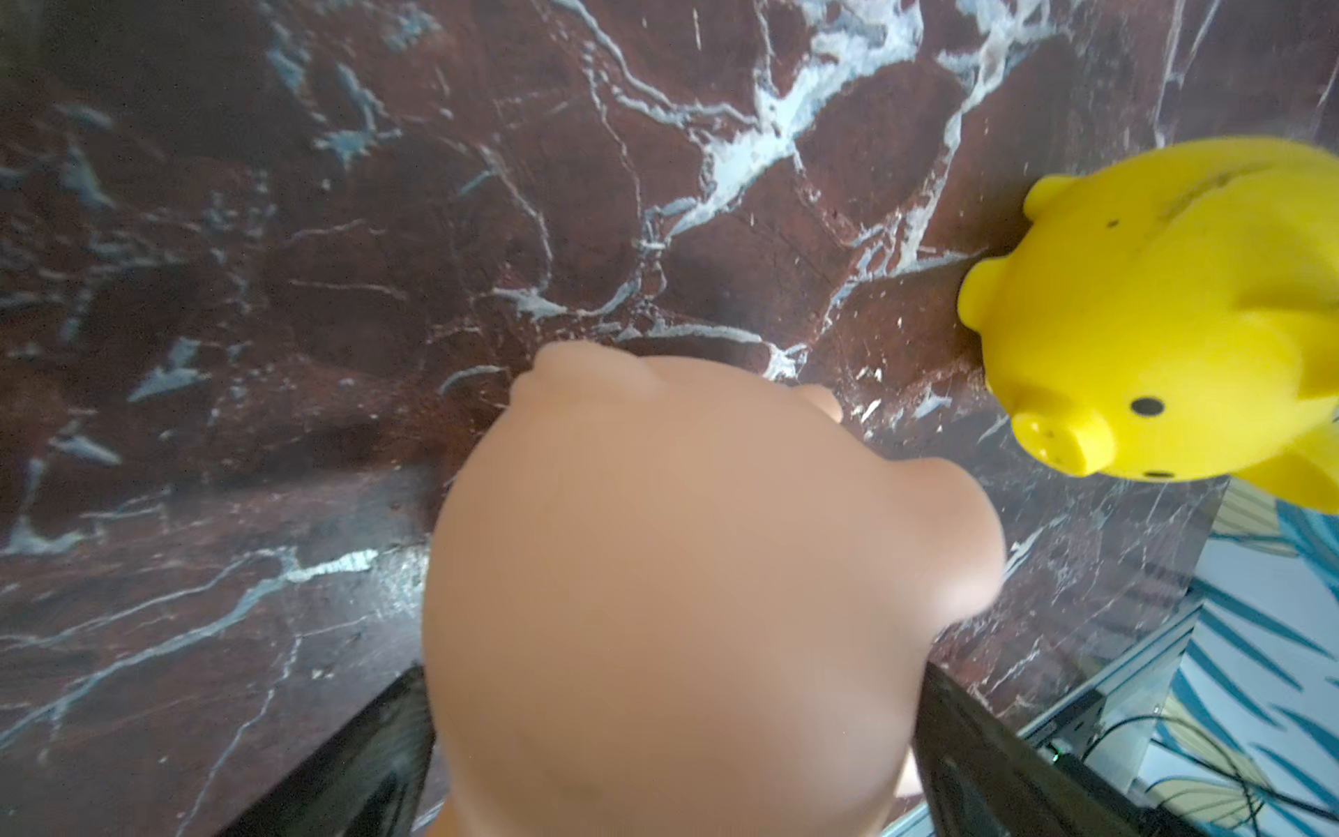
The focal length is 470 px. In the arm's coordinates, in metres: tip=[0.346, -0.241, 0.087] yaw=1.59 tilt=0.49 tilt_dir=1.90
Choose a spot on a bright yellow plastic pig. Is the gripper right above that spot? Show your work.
Bright yellow plastic pig: at (1155, 318)
Going straight down, the gripper lands at: (571, 517)
Error right in the picture ≈ 0.165 m
Error up in the picture ≈ 0.059 m
Picture right, in the arm's axes = (cos(yaw), sin(yaw)) = (cos(1.59), sin(1.59)) = (-0.019, 1.000)
Picture up, in the arm's axes = (-sin(yaw), cos(yaw)) = (-1.000, -0.019)
Move = error right × picture right + error up × picture up = 0.165 × (-0.019, 1.000) + 0.059 × (-1.000, -0.019) = (-0.062, 0.164) m
New position = tip + move = (0.346, -0.241) + (-0.062, 0.164) = (0.284, -0.077) m
Distance to move = √((-0.062)² + 0.164²) = 0.175 m
Lined up (within 0.02 m)? 0.175 ≥ 0.02, so no
